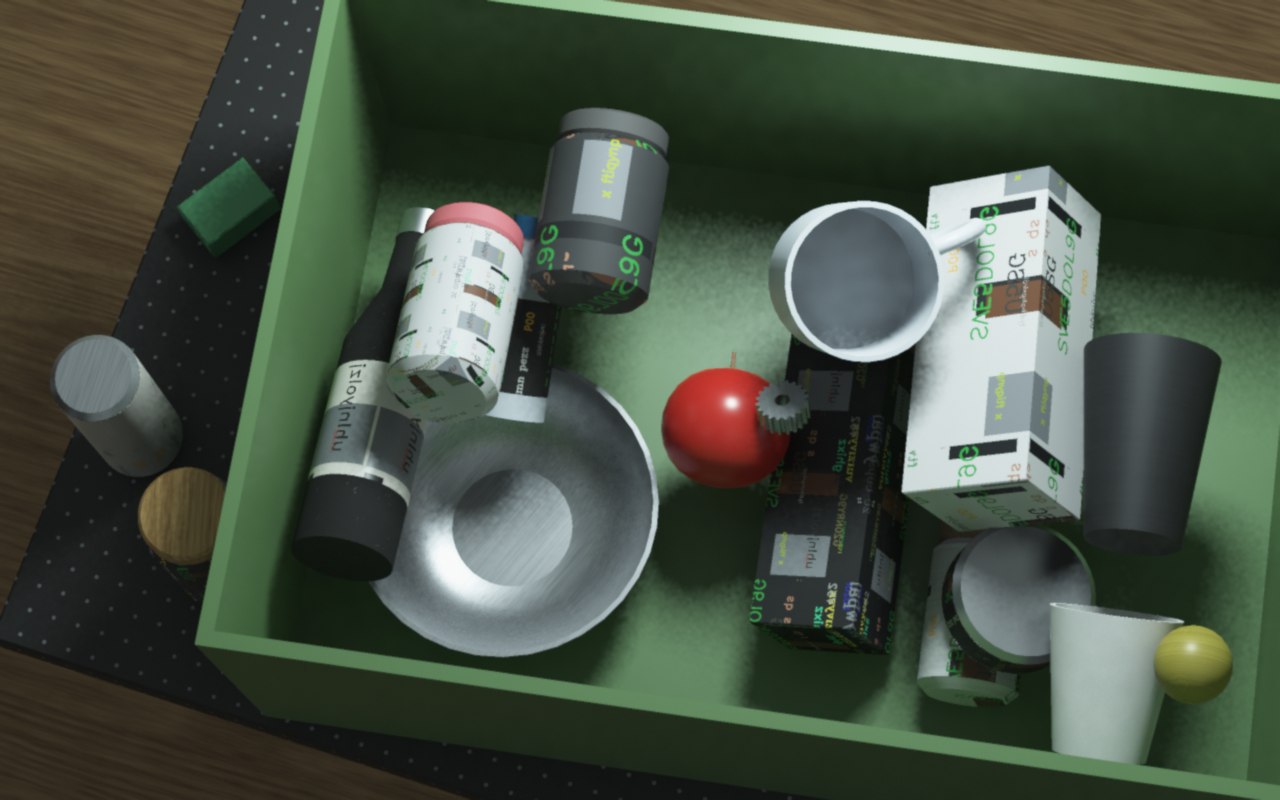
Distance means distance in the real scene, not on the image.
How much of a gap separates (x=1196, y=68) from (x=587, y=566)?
1012mm

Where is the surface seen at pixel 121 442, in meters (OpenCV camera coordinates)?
(-0.311, 0.025, 1.662)

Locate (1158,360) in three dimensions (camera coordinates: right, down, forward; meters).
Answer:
(0.291, -0.022, 1.554)

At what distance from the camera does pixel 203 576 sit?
1629mm

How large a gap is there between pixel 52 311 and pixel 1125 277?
1.082 m

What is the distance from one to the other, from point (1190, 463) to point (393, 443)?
1.491 feet

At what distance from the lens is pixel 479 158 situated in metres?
1.788

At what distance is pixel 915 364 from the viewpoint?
1604mm

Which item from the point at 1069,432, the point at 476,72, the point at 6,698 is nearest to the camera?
the point at 1069,432

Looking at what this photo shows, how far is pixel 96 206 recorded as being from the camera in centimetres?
247.4

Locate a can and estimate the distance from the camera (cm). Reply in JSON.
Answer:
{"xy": [1012, 594], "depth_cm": 159.6}

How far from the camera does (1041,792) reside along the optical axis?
152.1cm

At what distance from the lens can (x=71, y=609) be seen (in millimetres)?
1718

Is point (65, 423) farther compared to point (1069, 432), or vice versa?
point (65, 423)

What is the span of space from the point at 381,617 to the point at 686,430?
0.778 ft

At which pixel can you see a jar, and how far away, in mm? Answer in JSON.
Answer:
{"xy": [600, 212], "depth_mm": 1588}

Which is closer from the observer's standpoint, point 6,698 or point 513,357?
point 513,357

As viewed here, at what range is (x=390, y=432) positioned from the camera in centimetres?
160.7

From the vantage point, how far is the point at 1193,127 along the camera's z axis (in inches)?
63.06
